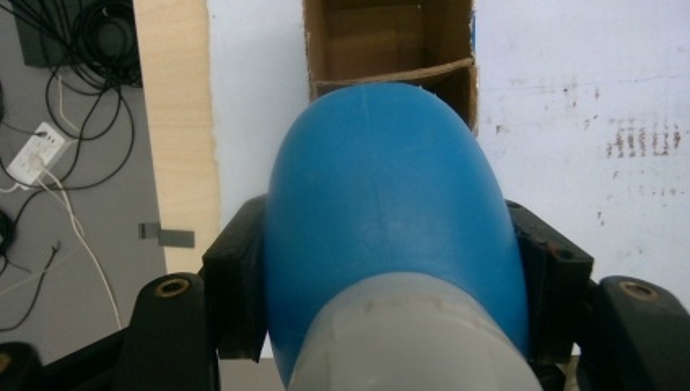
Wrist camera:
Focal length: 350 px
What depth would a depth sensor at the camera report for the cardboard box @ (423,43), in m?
0.349
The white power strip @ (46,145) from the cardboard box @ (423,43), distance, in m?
1.264
